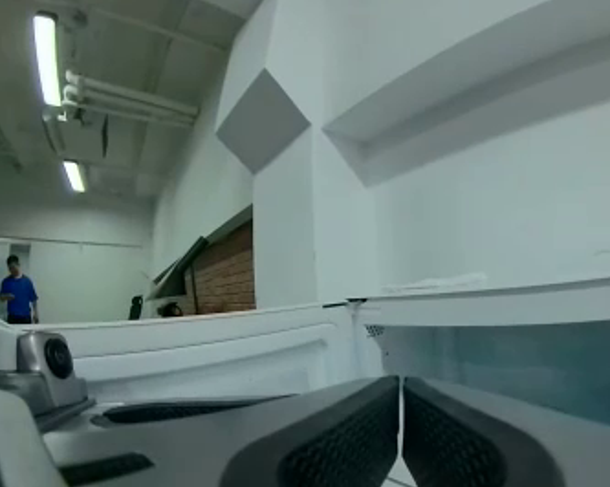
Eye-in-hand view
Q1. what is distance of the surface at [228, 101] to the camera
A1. 96.4 cm.

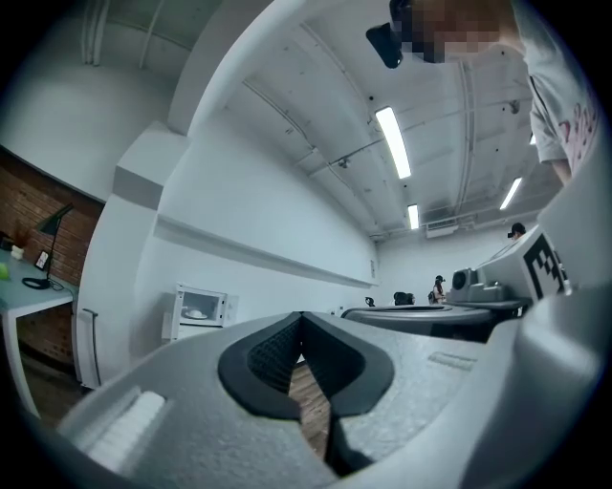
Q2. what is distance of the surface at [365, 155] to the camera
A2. 219.1 cm.

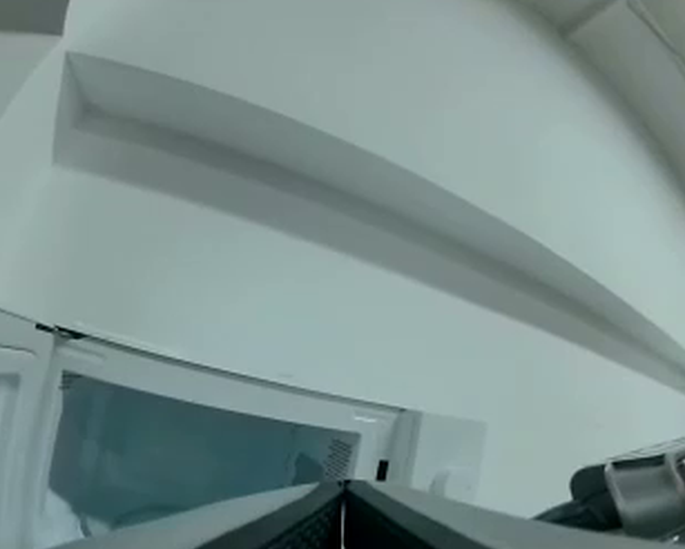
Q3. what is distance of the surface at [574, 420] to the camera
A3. 95.9 cm.

